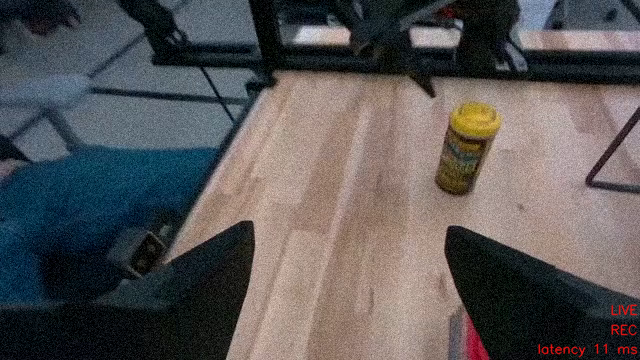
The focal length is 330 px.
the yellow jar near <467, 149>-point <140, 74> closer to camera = the yellow jar near <467, 149>
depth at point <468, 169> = 36.3 centimetres
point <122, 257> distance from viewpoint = 32.6 centimetres
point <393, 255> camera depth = 35.9 centimetres
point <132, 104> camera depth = 203.3 centimetres
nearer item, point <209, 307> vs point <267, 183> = point <209, 307>
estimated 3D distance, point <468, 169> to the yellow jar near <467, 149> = 3.1 centimetres
